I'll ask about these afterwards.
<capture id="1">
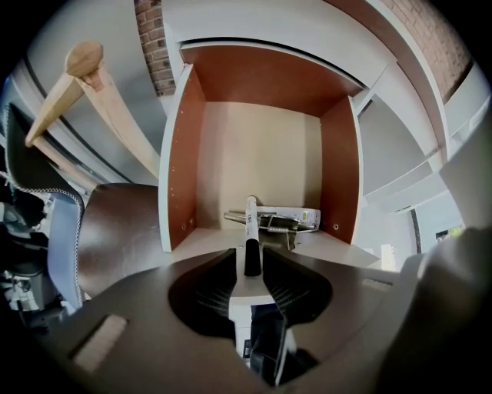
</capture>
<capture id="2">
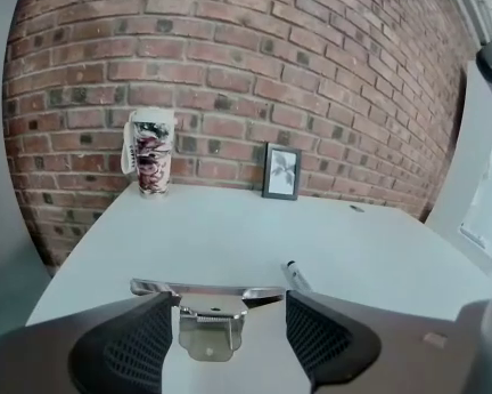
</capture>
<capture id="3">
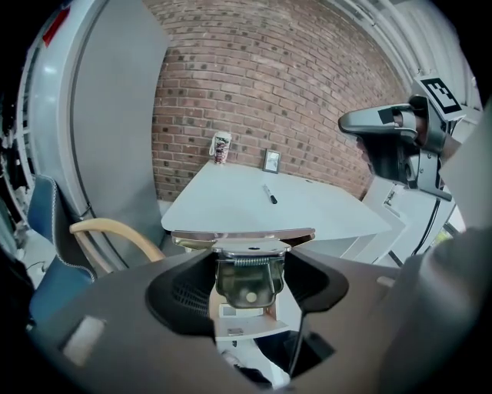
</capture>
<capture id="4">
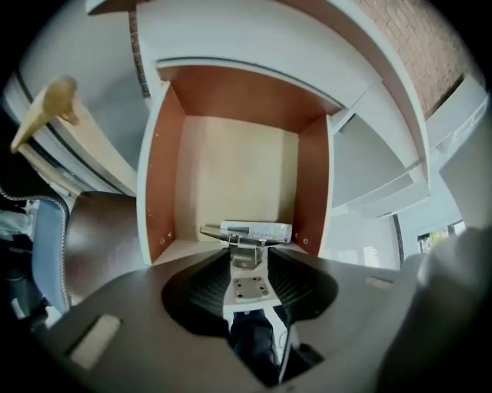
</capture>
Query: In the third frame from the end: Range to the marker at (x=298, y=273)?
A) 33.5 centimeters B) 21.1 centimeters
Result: B)
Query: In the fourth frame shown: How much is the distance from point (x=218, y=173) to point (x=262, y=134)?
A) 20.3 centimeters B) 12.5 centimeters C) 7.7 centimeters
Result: B)
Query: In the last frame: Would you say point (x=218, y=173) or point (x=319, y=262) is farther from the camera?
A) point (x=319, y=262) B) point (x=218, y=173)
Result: B)
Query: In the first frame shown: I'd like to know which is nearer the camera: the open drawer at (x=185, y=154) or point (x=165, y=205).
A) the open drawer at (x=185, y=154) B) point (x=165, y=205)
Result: B)
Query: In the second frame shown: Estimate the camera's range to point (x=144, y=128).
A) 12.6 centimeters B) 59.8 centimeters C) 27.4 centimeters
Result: C)
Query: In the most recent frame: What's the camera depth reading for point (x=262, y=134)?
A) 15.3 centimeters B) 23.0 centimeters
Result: B)
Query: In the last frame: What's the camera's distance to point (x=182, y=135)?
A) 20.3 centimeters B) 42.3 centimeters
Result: A)
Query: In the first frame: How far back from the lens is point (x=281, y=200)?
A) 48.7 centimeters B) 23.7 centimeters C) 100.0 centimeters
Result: B)
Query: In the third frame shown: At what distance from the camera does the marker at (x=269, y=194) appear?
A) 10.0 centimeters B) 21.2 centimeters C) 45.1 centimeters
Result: C)
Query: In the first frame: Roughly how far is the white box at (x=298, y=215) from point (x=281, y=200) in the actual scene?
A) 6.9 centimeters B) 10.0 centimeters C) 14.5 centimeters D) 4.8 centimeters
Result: D)
